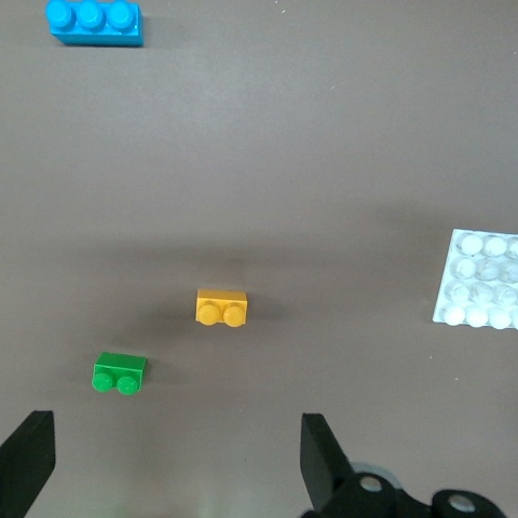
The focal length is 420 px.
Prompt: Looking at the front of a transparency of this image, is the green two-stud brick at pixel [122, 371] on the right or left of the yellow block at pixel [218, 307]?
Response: left

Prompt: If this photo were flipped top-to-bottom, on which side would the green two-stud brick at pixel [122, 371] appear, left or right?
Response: left

